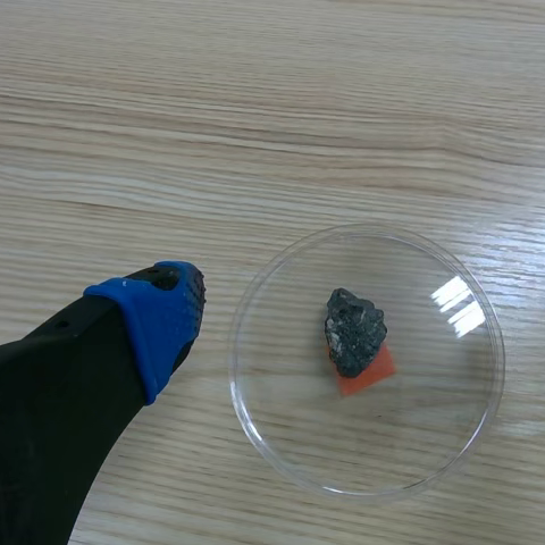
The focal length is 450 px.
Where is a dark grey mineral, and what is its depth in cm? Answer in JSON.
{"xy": [355, 330], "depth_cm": 15.5}
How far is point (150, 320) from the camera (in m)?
0.093
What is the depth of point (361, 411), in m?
0.157
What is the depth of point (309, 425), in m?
0.157
